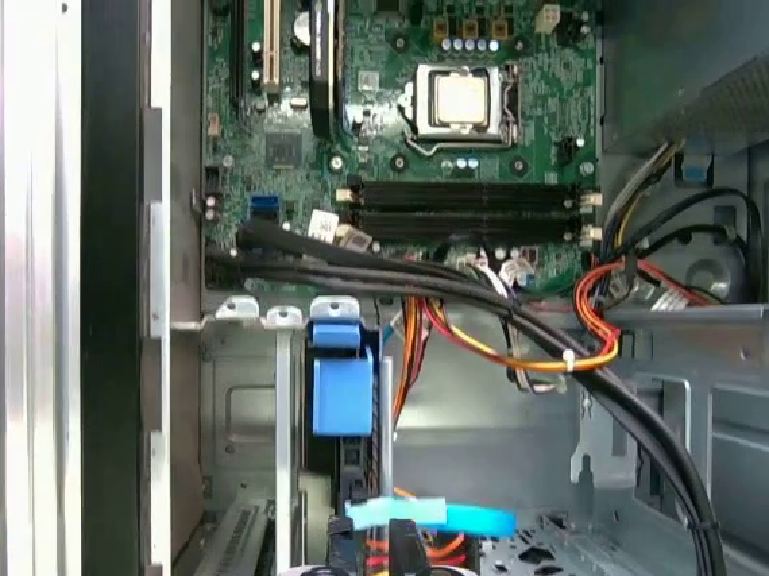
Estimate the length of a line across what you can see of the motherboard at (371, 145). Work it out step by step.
Physical span ≈ 24.5 cm
Opposite edges: (205, 145), (596, 145)
Span in the image = 596 - 205 = 391 px
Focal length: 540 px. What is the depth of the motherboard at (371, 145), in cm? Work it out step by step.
Distance = focal length × physical span / span in the image = 540 × 24.5 / 391 = 33.8 cm
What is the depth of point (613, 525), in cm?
31.8
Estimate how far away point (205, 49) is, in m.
0.327
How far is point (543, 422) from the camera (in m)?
0.351
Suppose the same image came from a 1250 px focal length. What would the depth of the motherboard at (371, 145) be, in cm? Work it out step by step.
Distance = focal length × physical span / span in the image = 1250 × 24.5 / 391 = 78.3 cm
